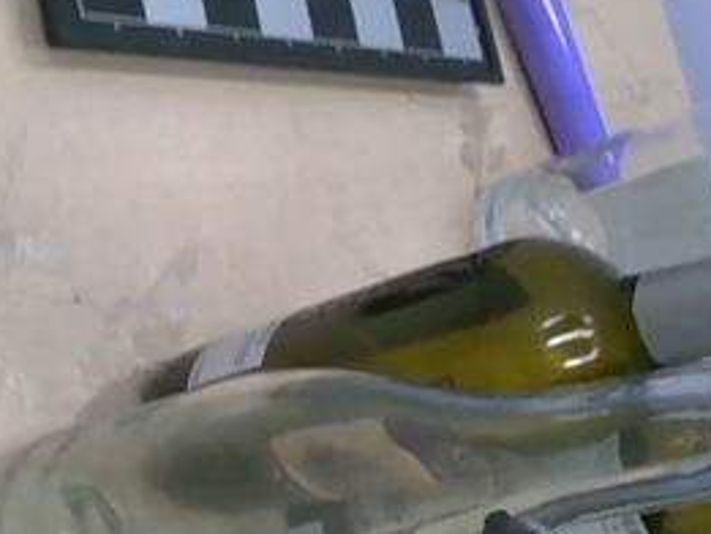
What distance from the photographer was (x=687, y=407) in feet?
0.861

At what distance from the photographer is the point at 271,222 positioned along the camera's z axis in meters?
0.579

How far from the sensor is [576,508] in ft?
0.937

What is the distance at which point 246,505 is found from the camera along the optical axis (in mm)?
328

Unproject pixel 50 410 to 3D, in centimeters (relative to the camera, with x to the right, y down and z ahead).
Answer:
(-12.4, 5.8, 45.9)

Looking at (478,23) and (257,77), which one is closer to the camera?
(257,77)

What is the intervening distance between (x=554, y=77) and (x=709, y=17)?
0.835ft

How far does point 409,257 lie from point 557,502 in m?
0.368

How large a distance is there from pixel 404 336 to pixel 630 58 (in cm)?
56.4

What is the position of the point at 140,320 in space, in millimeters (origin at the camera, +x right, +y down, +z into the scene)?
(-95, 23, 504)

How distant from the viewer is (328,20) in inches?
24.36

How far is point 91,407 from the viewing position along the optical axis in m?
0.473

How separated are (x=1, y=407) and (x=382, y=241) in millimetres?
255

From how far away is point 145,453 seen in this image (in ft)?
1.178

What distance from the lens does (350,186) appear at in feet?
2.061

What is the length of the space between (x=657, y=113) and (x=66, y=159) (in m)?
0.534

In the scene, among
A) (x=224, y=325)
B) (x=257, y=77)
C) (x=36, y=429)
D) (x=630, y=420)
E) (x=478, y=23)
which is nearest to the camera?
(x=630, y=420)

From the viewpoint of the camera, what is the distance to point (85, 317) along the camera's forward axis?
1.587 ft

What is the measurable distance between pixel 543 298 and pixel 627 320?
0.082 feet

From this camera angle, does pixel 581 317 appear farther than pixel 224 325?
No

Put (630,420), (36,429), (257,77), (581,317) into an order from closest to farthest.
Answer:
(630,420) → (581,317) → (36,429) → (257,77)

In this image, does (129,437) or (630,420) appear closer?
(630,420)

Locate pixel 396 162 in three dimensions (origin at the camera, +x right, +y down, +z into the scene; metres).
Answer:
(0.020, -0.057, 0.661)
